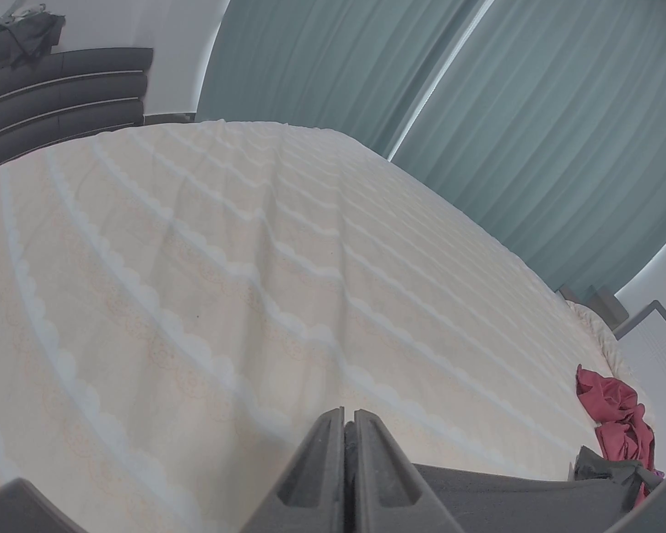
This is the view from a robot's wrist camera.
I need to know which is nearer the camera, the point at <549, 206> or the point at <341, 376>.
the point at <341, 376>

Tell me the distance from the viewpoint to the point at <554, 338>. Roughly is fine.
about 48 cm

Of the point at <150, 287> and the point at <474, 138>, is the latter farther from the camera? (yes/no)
yes

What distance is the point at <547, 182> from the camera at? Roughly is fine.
about 101 cm

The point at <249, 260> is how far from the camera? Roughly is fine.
about 23 cm

